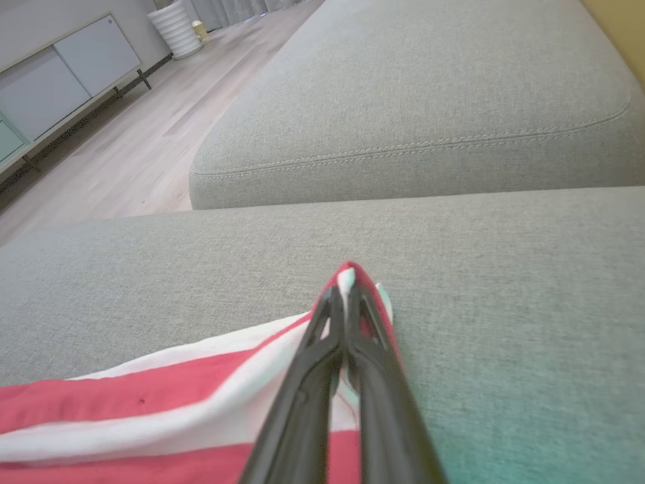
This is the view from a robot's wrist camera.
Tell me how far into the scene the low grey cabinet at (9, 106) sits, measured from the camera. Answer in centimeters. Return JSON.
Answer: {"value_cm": 177.8}
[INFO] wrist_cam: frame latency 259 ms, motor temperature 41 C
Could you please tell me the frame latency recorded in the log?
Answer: It was 259 ms.
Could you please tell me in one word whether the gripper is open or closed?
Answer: Closed
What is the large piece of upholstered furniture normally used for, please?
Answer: It is normally used for sitting or lounging on.
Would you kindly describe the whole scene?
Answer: A gripper is pinching a piece of striped fabric above a grey upholstered surface, with another grey cushioned section behind it. In the background there is a pale wood-look floor, a low cabinet on thin legs and a white ribbed pot.
